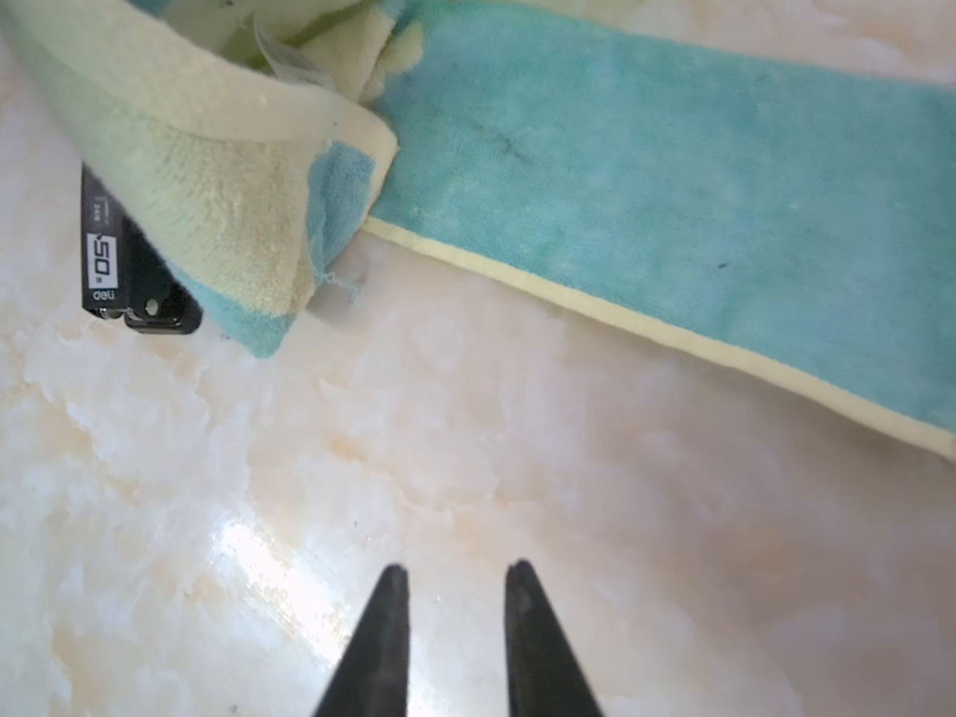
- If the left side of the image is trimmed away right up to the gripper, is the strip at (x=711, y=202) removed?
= no
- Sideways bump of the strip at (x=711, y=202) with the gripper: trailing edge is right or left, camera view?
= left
